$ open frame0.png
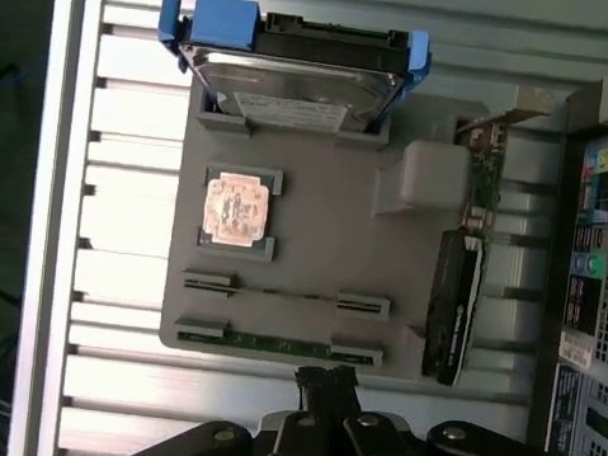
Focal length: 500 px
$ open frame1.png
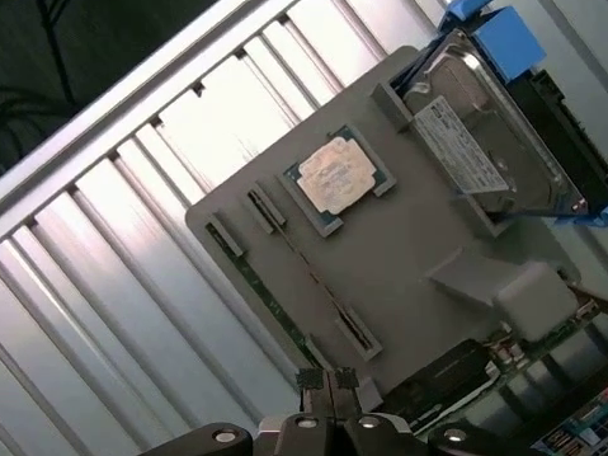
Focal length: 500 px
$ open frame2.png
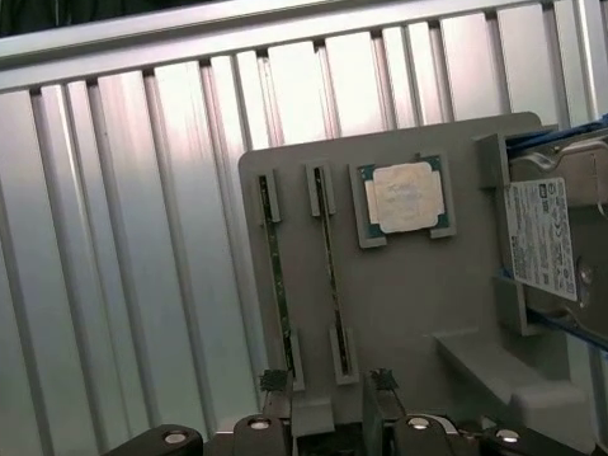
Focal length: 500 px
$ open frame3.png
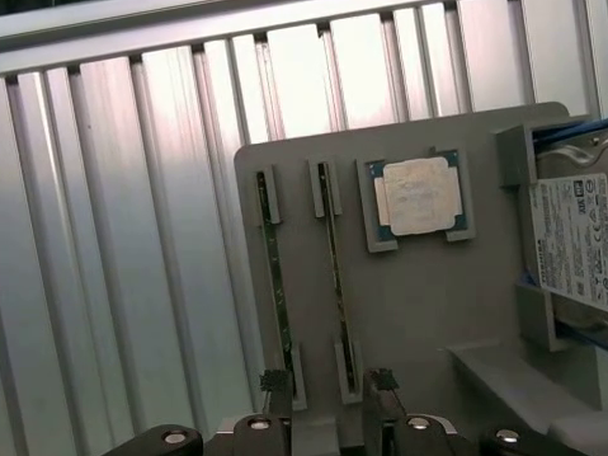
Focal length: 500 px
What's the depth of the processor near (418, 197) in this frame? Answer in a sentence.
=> Measured from the camera, the processor near (418, 197) is 12 inches away.
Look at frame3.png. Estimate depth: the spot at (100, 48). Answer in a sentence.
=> The camera is separated from the spot at (100, 48) by 12 inches.
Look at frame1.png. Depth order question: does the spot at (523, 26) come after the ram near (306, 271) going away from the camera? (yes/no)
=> no
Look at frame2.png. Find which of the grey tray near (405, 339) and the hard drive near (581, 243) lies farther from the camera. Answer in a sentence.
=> Comparing how far the grey tray near (405, 339) and the hard drive near (581, 243) are from the camera, the farther is the grey tray.
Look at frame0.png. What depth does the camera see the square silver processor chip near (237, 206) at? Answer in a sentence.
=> The distance from the camera to the square silver processor chip near (237, 206) is 14 inches.
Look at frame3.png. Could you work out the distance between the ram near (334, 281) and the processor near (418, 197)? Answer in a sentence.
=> The estimated distance from the processor near (418, 197) to the ram near (334, 281) is 3 inches.
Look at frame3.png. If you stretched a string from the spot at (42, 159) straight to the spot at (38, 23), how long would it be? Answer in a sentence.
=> As the crow flies, the spot at (42, 159) to the spot at (38, 23) is 3 inches.
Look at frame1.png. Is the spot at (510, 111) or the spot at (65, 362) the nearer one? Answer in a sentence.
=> Between the spot at (510, 111) and the spot at (65, 362), the lens is nearest to the spot at (510, 111).
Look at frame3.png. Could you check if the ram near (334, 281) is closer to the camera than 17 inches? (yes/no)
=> yes
